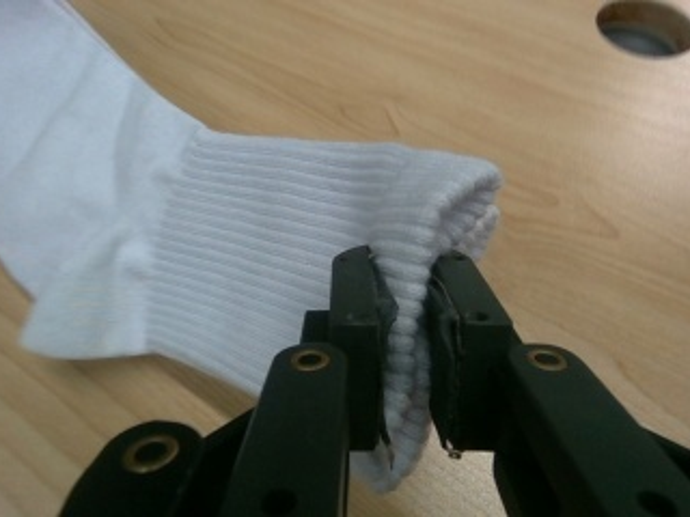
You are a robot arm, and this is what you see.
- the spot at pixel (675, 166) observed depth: 19.2 centimetres
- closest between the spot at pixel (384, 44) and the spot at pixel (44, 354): the spot at pixel (44, 354)
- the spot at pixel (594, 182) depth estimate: 19.1 centimetres
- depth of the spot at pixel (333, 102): 21.9 centimetres
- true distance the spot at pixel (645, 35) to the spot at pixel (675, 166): 9.5 centimetres
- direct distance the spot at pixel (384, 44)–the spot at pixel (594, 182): 12.2 centimetres
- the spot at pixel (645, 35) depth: 24.0 centimetres
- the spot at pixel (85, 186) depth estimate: 18.0 centimetres
